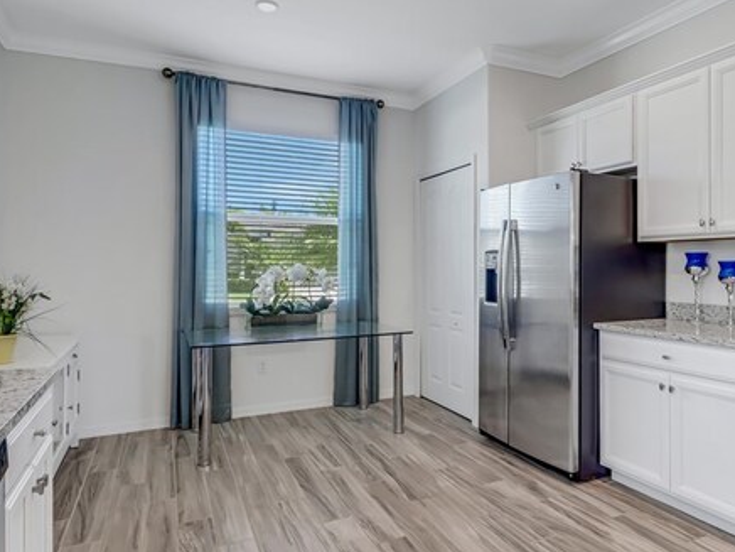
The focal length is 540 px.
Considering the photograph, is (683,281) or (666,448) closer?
(666,448)

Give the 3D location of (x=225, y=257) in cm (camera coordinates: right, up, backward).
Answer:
(-111, 14, -441)

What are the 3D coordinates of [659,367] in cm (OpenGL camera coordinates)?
(149, -46, -257)

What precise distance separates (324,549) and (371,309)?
8.50 ft

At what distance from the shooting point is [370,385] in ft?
15.7

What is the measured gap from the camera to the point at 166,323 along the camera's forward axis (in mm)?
4331

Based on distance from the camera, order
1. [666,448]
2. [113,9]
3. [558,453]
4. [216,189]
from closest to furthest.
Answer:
[666,448]
[558,453]
[113,9]
[216,189]

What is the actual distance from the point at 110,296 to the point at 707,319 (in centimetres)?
408

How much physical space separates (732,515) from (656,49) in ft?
9.19

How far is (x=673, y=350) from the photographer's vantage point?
2495 millimetres

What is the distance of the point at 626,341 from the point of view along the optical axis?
9.14 ft

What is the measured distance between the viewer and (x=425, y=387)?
4958 mm

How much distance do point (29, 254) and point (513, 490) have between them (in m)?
3.64

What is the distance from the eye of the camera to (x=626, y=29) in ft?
11.5

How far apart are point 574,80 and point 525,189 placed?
4.56 ft

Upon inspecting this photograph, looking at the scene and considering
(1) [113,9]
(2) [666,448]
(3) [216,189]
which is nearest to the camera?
(2) [666,448]

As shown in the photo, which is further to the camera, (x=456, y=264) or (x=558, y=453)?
(x=456, y=264)

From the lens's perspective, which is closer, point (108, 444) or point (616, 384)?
point (616, 384)

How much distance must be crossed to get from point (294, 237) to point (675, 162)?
302 centimetres

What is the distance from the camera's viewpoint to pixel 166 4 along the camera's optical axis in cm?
352

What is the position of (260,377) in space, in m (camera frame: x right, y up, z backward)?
(-0.89, -0.86, -4.61)

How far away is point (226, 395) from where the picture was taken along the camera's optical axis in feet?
14.5

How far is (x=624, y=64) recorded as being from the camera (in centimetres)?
361
